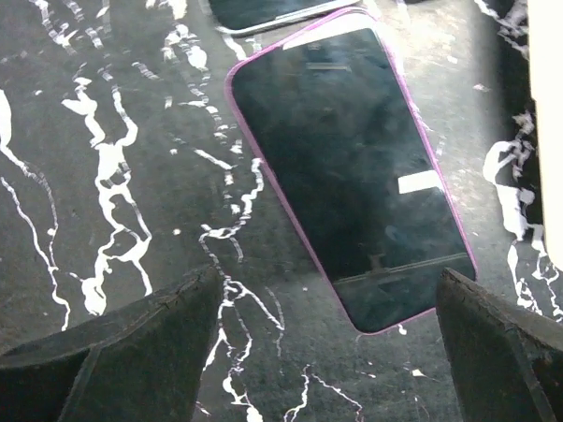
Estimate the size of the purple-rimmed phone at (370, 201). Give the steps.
Actual size ≈ 14.7 cm
Endpoints: (290, 39), (425, 310)
Apparent size = √((425 - 290)² + (310 - 39)²) = 303 px
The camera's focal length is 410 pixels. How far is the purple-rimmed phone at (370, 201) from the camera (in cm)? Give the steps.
Distance from the camera = focal length × actual size / apparent size = 410 × 14.7 / 303 = 19.9 cm
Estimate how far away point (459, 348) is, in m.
0.12
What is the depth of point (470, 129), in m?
0.19
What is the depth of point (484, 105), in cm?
18.7
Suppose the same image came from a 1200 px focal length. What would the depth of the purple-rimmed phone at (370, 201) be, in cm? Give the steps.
Distance from the camera = focal length × actual size / apparent size = 1200 × 14.7 / 303 = 58.2 cm
